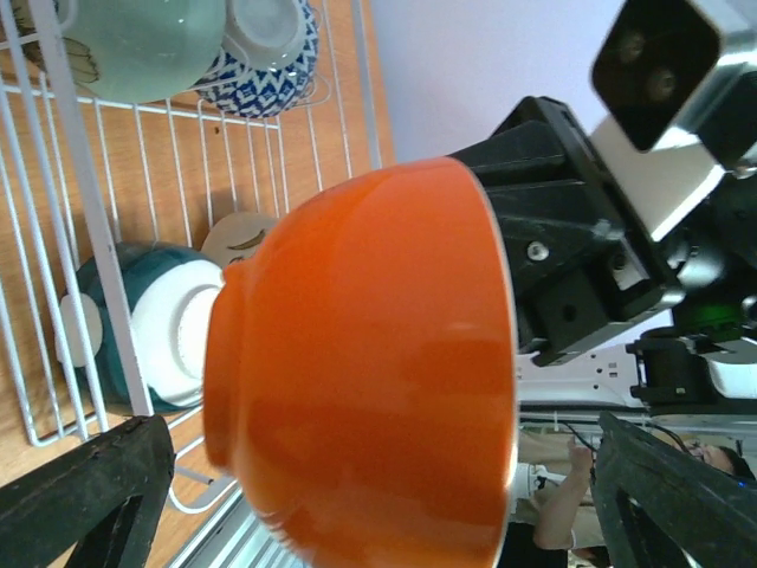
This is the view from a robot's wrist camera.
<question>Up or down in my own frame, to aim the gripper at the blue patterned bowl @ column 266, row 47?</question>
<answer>Up.</answer>
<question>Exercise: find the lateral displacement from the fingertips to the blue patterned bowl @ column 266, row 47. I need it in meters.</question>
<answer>0.081 m left.</answer>
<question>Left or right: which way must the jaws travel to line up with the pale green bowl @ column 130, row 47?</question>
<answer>Left.</answer>
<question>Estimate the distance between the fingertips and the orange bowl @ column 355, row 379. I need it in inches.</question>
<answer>Roughly 1.0 in.</answer>
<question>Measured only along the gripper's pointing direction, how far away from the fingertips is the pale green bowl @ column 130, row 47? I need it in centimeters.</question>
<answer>Roughly 18.7 cm.</answer>
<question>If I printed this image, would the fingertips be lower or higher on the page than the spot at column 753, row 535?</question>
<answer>Higher.</answer>
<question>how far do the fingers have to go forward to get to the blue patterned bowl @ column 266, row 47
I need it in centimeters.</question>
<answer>Roughly 28.8 cm.</answer>
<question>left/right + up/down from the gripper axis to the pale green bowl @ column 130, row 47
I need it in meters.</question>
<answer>0.127 m left; 0.077 m up.</answer>
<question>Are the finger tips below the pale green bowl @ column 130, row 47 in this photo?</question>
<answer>Yes.</answer>
